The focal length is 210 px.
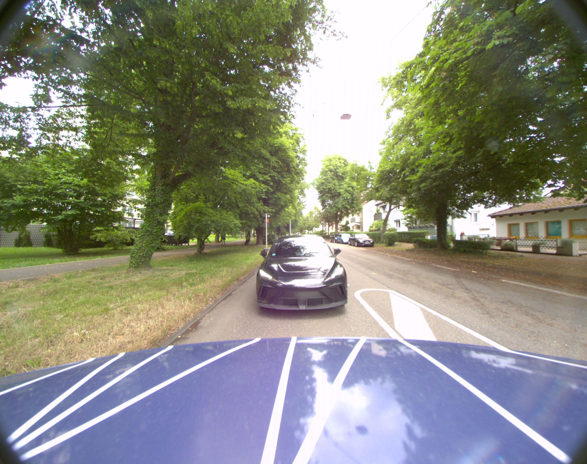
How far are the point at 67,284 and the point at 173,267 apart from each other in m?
3.03

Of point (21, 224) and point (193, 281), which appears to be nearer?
point (193, 281)

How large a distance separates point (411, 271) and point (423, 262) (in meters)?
2.74

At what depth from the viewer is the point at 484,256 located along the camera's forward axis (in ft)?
35.8

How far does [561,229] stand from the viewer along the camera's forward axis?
1319 cm

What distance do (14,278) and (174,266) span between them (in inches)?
175

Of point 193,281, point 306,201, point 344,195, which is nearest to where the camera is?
point 193,281

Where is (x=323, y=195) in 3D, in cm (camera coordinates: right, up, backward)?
(535, 704, -3770)

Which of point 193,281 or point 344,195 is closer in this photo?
point 193,281

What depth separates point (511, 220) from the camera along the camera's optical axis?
1613 centimetres

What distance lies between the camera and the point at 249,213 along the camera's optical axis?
44.2 feet

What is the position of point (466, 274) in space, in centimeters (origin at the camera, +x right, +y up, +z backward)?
(638, -150, -764)

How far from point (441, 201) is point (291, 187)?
10.4 metres

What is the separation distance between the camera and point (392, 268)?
29.8 feet

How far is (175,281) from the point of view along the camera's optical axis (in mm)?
6318

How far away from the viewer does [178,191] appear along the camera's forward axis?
6695 millimetres

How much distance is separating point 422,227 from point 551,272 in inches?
650

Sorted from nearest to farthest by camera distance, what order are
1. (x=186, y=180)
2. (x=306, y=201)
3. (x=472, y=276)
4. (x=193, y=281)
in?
(x=193, y=281)
(x=186, y=180)
(x=472, y=276)
(x=306, y=201)

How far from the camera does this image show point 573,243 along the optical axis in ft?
35.2

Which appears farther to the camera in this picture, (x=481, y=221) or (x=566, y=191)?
(x=481, y=221)

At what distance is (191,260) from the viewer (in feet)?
35.5

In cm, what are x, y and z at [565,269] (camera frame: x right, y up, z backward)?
(1078, -139, -820)

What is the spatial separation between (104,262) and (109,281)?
5558 millimetres
